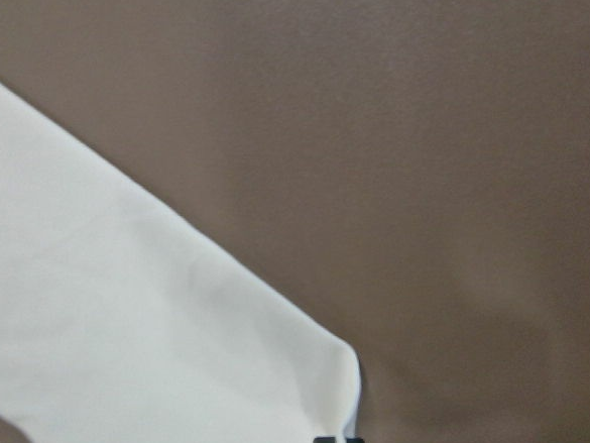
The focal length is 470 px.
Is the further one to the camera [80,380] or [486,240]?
[80,380]

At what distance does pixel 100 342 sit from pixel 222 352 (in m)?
0.059

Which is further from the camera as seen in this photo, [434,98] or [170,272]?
[170,272]

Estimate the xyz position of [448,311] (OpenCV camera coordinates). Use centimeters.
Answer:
(5.8, 3.4, 17.6)

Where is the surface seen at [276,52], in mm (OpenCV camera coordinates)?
(-7, -66, 183)

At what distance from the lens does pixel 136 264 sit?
0.206 metres

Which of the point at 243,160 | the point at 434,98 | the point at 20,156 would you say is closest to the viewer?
the point at 434,98

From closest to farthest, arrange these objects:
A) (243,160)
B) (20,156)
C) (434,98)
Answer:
(434,98) → (243,160) → (20,156)

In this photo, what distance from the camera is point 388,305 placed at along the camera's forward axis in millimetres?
182

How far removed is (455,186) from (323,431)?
0.365 feet

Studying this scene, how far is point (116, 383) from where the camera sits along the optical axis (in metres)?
0.215

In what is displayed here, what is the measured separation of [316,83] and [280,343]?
0.348 feet

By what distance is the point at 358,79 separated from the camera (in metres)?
0.176

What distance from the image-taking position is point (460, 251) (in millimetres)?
173

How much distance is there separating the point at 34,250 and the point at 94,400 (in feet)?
0.247

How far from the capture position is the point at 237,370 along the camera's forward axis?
200 mm

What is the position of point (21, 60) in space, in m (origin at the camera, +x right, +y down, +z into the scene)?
(-0.124, -0.073, 0.211)

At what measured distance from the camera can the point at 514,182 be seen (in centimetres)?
16.6

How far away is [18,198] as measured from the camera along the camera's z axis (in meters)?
0.219

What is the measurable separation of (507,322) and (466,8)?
115mm

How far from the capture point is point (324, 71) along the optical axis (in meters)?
0.179

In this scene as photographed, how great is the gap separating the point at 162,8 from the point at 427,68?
0.360 ft

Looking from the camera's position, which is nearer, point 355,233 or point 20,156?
point 355,233
